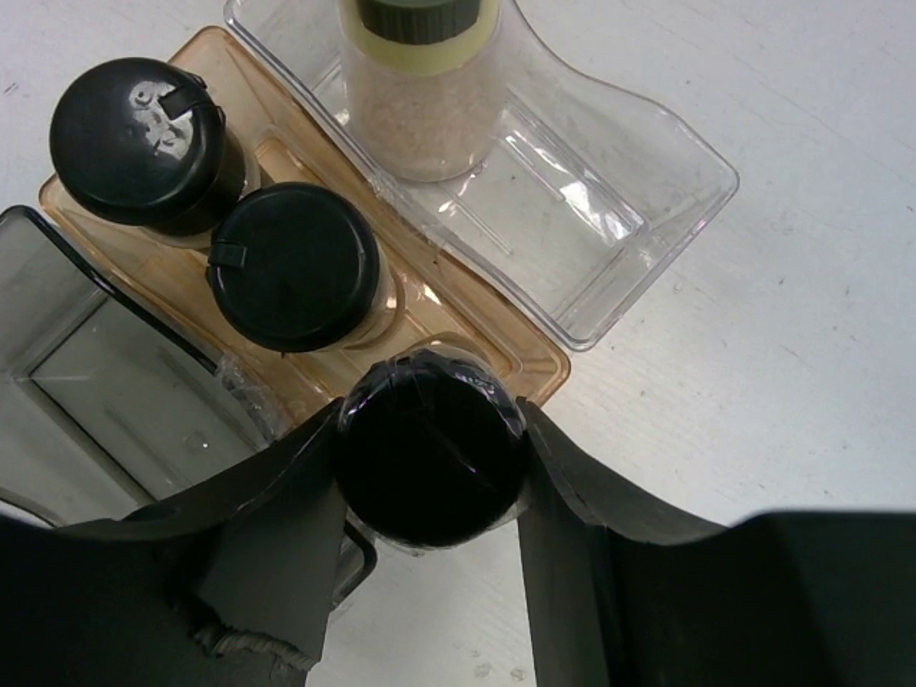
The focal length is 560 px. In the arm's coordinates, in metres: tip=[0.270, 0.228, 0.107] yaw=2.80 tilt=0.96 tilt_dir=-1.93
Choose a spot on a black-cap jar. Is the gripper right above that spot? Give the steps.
Black-cap jar: at (428, 447)
Spot straight below the gripper: (434, 414)
Gap right in the picture ≈ -0.001 m
Gap up in the picture ≈ -0.006 m
Picture right, in the arm's axes = (cos(yaw), sin(yaw)) = (cos(2.80), sin(2.80)) = (-0.942, 0.335)
Picture up, in the arm's axes = (-sin(yaw), cos(yaw)) = (-0.335, -0.942)
Move = gap right · picture right + gap up · picture up = -0.001 · (-0.942, 0.335) + (-0.006) · (-0.335, -0.942) = (0.003, 0.005) m
New position = tip + move = (0.270, 0.228) + (0.003, 0.005) = (0.273, 0.233) m
Length of the move = √(0.003² + 0.005²) = 0.006 m
Lined up (within 0.02 m)? 0.006 < 0.02, so yes
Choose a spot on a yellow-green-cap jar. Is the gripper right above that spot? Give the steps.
Yellow-green-cap jar: at (420, 72)
Spot straight below the gripper: (434, 414)
Gap right in the picture ≈ -0.005 m
Gap up in the picture ≈ 0.097 m
Picture right, in the arm's axes = (cos(yaw), sin(yaw)) = (cos(2.80), sin(2.80)) = (-0.942, 0.335)
Picture up, in the arm's axes = (-sin(yaw), cos(yaw)) = (-0.335, -0.942)
Move = gap right · picture right + gap up · picture up = -0.005 · (-0.942, 0.335) + 0.097 · (-0.335, -0.942) = (-0.028, -0.093) m
New position = tip + move = (0.270, 0.228) + (-0.028, -0.093) = (0.242, 0.135) m
Length of the move = √((-0.028)² + (-0.093)²) = 0.097 m
Lined up (within 0.02 m)? 0.097 ≥ 0.02, so no
